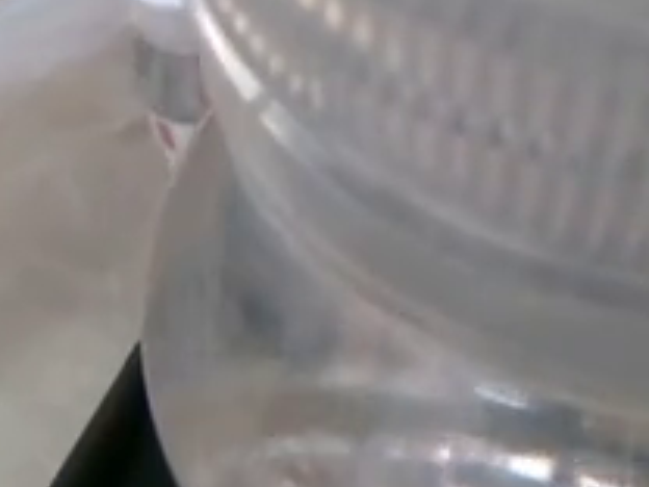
The real-world distance between the spot at pixel 23,313 and the spot at pixel 57,369 is approximately 35mm.
Seen from the camera, the spot at pixel 95,135 lies at a depth of 525mm.
As the crow flies, the spot at pixel 54,201 to the spot at pixel 95,135 is 39mm.
